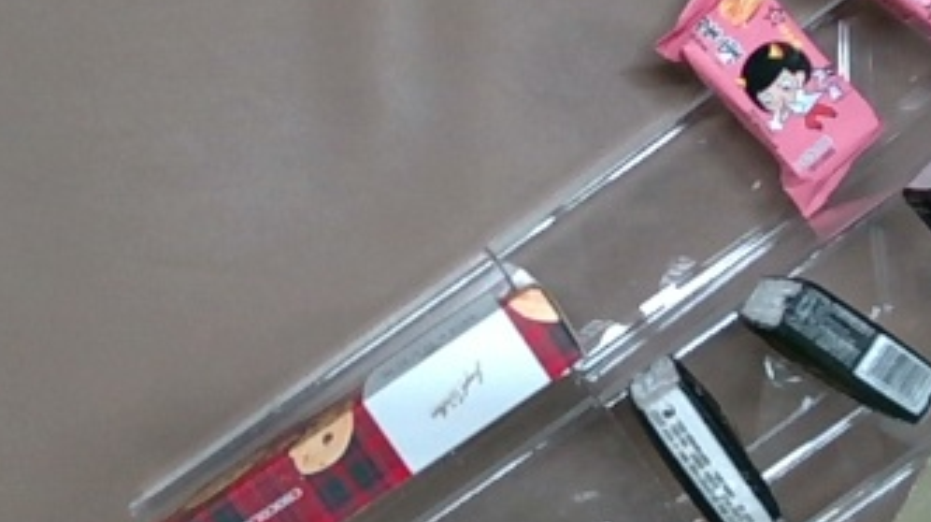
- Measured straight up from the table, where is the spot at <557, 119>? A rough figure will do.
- Measured up from the table, the spot at <557, 119> is at 0.00 m.
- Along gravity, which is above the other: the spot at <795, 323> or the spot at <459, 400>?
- Of the spot at <795, 323> and the spot at <459, 400>, the spot at <795, 323> is higher.
